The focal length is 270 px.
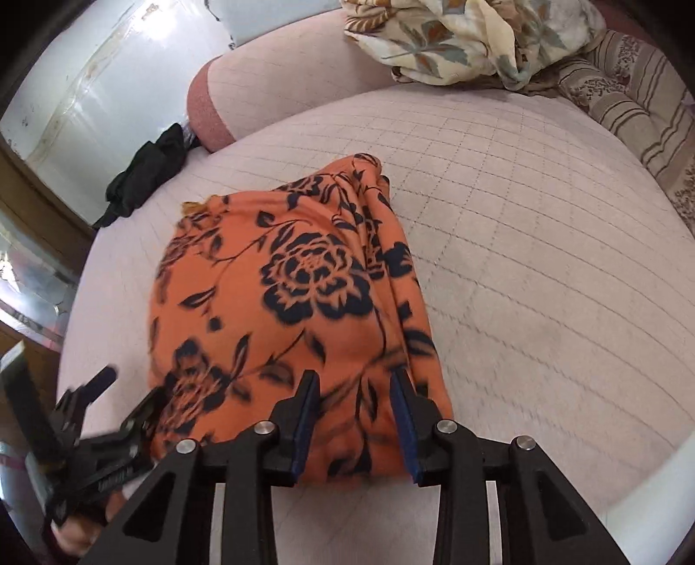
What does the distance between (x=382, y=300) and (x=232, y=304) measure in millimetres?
96

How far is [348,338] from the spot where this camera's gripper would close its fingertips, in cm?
2.1

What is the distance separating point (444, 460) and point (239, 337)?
132mm

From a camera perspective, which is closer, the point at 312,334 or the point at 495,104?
the point at 312,334

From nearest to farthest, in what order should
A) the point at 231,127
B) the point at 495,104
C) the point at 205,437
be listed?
1. the point at 205,437
2. the point at 495,104
3. the point at 231,127

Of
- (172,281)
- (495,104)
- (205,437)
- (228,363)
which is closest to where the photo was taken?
(205,437)

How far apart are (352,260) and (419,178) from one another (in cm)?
15.4

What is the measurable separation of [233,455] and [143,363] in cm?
28.1

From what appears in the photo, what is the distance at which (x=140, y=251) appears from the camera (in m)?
0.365

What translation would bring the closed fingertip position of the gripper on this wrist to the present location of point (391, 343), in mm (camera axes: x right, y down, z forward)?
(19, -17, 4)

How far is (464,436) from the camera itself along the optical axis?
70mm

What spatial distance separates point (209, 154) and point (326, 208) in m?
0.526

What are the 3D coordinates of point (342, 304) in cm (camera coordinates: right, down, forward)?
(-0.5, -0.1, 14.3)

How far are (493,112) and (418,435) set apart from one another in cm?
41.3

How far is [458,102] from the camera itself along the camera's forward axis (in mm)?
297

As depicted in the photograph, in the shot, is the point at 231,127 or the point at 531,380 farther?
the point at 231,127

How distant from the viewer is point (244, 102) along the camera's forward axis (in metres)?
0.407

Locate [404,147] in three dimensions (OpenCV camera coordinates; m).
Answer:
(0.063, -0.187, 0.272)

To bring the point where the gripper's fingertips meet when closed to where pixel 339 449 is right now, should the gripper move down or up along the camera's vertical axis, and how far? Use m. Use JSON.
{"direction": "down", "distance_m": 0.026}

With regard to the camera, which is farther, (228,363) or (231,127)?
(231,127)

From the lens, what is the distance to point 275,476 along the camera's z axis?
0.064 meters

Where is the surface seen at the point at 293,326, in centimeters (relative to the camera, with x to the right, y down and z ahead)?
(-3.3, 1.2, 14.9)

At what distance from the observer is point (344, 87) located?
407 mm

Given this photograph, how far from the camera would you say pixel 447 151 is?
0.252m

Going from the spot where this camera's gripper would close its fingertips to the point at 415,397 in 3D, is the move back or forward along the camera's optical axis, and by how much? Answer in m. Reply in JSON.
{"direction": "back", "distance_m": 0.035}

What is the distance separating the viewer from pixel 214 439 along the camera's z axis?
0.119 meters

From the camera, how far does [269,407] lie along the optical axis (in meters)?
0.126
